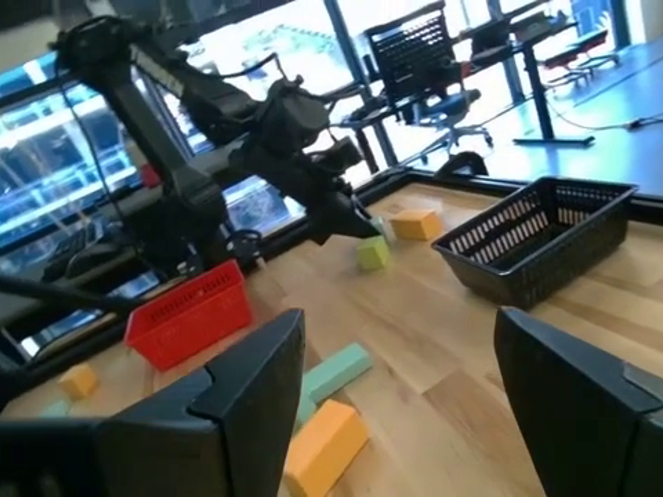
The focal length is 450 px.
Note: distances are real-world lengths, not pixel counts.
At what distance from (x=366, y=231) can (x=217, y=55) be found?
3305mm

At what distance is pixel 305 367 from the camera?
438mm

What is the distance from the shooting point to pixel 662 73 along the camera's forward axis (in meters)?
3.525

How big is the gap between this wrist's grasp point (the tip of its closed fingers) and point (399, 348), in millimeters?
307

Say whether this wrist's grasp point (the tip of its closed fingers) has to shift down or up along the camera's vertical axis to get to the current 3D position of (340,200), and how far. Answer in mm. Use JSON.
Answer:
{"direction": "up", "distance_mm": 79}

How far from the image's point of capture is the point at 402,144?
343.4 cm

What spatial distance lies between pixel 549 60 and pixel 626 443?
4.477 m

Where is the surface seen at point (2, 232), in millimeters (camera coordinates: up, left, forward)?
(111, 2301, 3282)

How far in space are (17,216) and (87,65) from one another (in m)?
3.248

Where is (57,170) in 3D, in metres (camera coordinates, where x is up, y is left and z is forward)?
(0.550, 1.925, 3.279)

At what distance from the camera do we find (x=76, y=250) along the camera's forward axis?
1090mm

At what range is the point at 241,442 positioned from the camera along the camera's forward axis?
67mm

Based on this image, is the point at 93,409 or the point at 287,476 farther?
the point at 93,409

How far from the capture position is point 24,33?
9.717 feet

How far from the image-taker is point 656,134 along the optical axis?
268.7 cm

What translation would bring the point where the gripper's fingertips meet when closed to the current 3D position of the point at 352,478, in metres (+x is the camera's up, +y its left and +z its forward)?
(-0.136, 0.004, 0.191)

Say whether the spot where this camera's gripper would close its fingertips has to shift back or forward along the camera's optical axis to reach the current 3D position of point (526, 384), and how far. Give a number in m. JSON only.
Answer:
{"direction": "back", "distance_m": 0.022}

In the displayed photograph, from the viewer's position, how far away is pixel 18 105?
3.131m

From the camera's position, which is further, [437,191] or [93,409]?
[437,191]

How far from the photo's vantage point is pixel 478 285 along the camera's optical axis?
15.90 inches

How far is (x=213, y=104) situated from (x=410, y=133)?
10.049 feet

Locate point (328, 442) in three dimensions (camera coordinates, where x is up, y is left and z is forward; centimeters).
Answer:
(-12.9, 0.2, 29.8)

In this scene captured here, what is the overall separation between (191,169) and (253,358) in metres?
0.664

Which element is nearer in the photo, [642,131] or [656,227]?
[656,227]

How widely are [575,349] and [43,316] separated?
1045 millimetres

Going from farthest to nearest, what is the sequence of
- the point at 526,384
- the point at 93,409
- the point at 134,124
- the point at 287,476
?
the point at 134,124
the point at 93,409
the point at 287,476
the point at 526,384

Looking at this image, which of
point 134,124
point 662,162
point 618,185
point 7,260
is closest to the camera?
point 618,185
